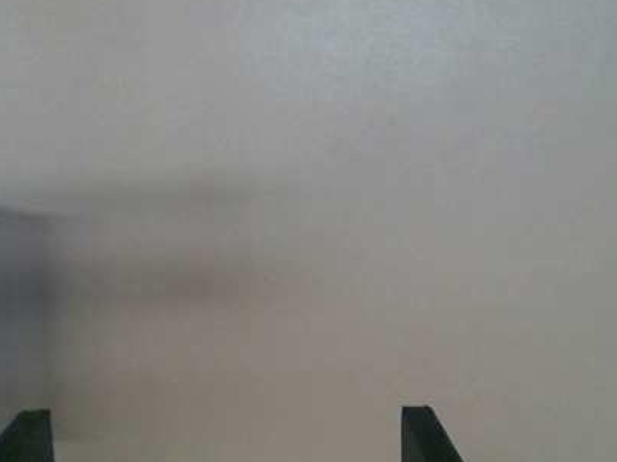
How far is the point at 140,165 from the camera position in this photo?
1.995ft

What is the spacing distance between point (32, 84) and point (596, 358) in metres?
0.675

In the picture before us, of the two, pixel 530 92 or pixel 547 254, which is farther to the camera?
pixel 547 254

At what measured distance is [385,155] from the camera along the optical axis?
0.619m

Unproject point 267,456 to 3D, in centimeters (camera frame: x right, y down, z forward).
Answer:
(-4.8, 26.0, 69.2)

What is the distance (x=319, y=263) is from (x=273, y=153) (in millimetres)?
128

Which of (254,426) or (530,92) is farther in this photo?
(254,426)

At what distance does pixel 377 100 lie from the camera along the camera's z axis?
0.606 m

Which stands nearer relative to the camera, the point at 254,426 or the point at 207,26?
the point at 207,26

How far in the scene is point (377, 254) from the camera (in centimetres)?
64.3

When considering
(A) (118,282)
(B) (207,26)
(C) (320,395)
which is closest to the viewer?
(B) (207,26)

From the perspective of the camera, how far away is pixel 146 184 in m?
0.613

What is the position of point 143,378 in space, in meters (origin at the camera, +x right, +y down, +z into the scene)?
(-0.186, 0.166, 0.662)

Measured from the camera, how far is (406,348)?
0.670 m

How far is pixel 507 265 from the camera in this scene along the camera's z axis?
654mm

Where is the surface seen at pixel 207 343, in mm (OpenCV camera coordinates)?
(-112, 124, 657)

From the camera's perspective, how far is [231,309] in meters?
0.649

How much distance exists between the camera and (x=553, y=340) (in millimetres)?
676

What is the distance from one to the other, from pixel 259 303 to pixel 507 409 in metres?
0.306

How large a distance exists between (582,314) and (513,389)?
112mm

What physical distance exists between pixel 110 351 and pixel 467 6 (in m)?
0.524

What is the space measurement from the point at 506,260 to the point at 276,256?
0.246 metres

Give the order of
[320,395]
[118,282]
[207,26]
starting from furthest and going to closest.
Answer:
1. [320,395]
2. [118,282]
3. [207,26]
